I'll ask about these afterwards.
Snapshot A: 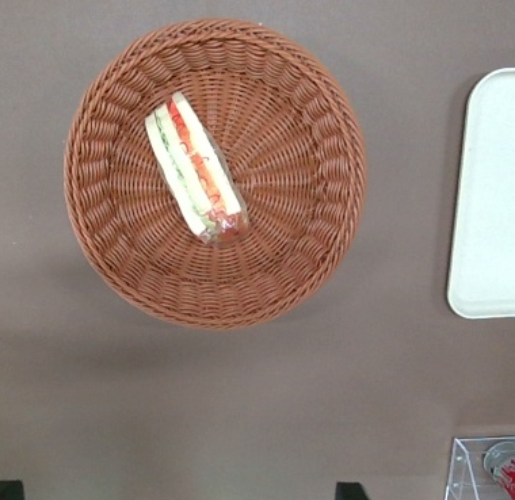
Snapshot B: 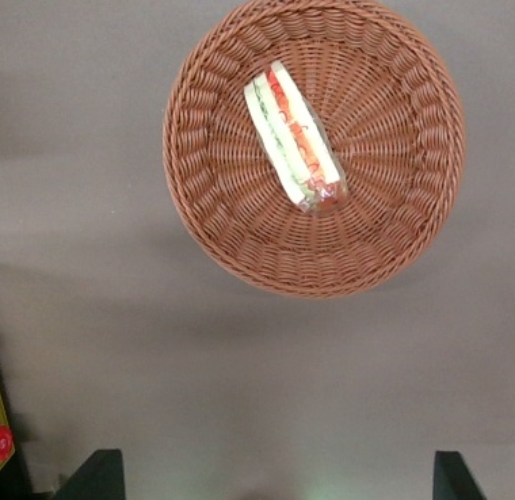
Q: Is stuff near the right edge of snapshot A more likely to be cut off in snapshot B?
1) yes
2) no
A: 1
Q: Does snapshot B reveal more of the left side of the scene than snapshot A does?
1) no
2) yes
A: 2
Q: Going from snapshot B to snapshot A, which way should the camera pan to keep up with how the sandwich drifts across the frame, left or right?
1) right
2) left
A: 2
